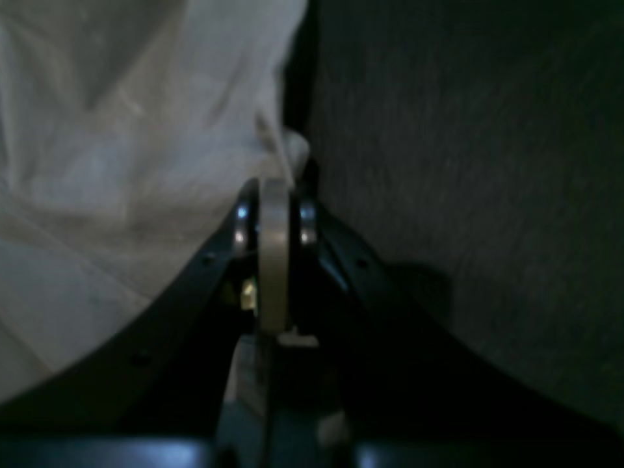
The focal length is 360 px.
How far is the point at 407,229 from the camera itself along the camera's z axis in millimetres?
132

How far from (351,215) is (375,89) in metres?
0.048

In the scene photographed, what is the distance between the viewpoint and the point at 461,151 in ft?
0.427

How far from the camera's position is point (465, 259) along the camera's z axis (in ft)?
0.424

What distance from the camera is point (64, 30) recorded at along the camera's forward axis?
0.135 meters

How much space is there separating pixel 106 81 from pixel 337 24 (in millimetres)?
95

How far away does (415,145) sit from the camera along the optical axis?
0.132 meters

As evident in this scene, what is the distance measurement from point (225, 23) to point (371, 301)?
12.0 centimetres

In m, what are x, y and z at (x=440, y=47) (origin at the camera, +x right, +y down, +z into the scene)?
(0.046, -0.067, 0.132)

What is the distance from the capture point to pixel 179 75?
0.440 ft

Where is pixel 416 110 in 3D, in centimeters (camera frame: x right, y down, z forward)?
(3.7, -4.5, 13.3)

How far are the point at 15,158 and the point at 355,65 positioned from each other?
0.144 metres

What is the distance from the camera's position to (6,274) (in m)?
0.141

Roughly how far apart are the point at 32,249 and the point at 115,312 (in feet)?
0.154

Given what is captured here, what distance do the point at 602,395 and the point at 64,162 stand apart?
21.4 cm

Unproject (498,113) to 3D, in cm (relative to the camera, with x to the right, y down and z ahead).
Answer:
(6.4, -4.2, 12.9)

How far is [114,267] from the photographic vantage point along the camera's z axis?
136 mm

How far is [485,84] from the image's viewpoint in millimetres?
130
